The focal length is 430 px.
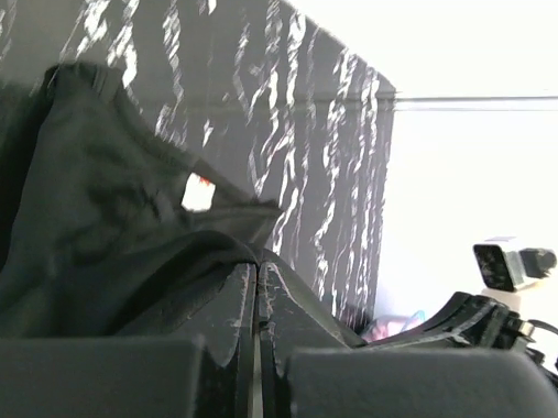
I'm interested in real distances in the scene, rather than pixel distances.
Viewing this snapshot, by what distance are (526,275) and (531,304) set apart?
22mm

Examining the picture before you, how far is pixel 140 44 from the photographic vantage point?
0.252 meters

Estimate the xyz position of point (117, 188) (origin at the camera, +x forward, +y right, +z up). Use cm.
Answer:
(24.1, -9.2, 1.2)

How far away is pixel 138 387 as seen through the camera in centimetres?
3.5

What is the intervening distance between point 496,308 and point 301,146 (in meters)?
0.235

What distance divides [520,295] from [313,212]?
224 mm

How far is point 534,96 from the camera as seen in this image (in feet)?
2.294

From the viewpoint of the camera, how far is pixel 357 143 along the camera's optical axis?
0.599 metres

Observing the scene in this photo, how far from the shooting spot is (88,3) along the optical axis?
8.65 inches

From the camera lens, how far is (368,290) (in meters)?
0.720

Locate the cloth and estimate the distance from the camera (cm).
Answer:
(97,223), 23.0 cm

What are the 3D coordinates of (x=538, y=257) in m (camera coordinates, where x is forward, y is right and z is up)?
(0.342, 0.205, -0.039)

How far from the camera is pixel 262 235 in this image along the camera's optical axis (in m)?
0.399

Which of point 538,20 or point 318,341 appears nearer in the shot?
point 318,341

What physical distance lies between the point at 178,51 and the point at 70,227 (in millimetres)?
137

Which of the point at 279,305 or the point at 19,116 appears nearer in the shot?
the point at 279,305

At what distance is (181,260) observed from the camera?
0.282 m

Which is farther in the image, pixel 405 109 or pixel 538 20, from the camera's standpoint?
pixel 405 109
